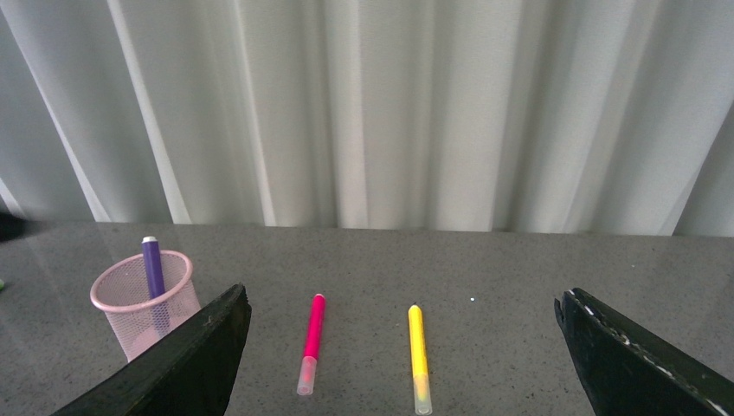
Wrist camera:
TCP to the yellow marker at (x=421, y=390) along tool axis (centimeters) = 16.4
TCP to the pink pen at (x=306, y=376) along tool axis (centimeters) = 18.3
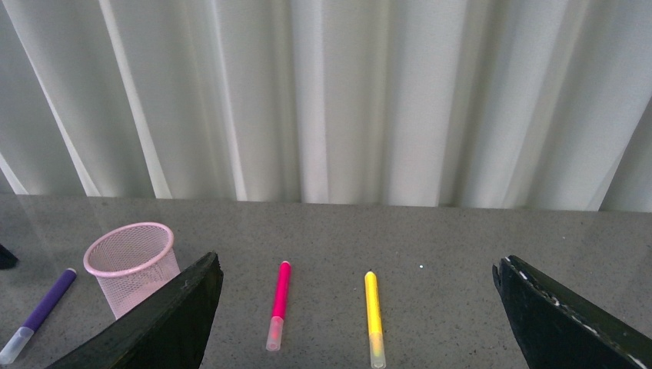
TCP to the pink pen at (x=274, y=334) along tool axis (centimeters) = 18.3
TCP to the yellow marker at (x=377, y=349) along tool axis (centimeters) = 16.3
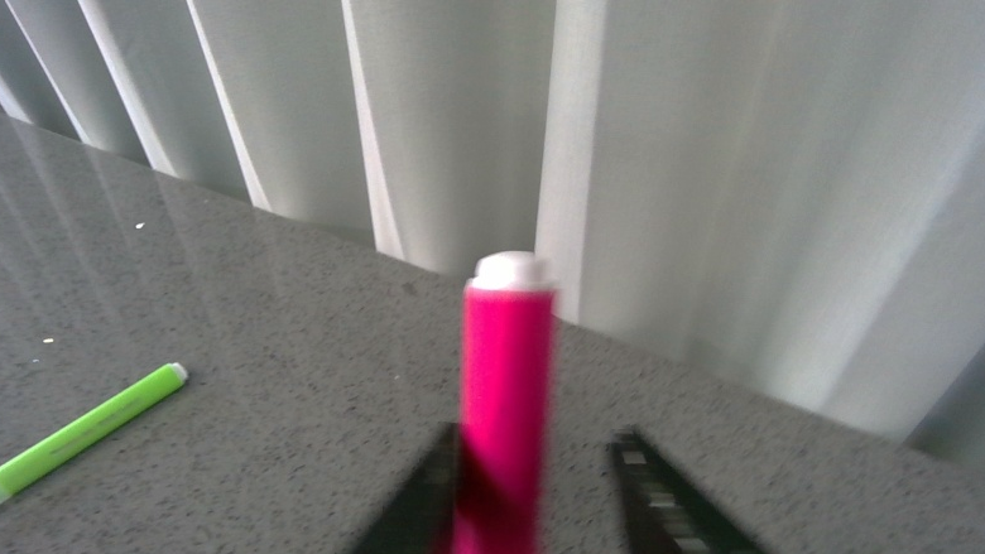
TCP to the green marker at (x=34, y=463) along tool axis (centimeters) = 13.6
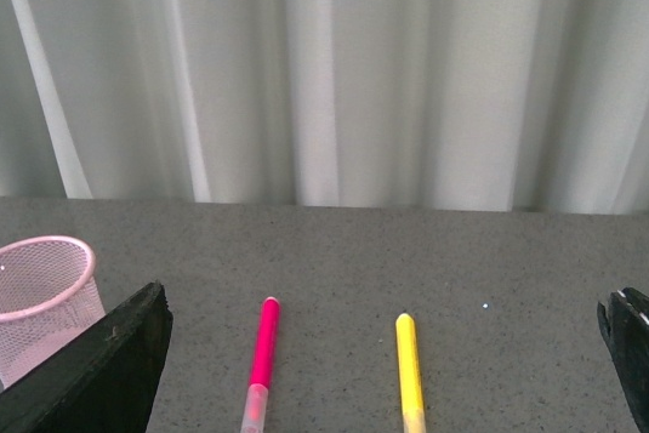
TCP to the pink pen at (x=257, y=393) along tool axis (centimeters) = 20.0
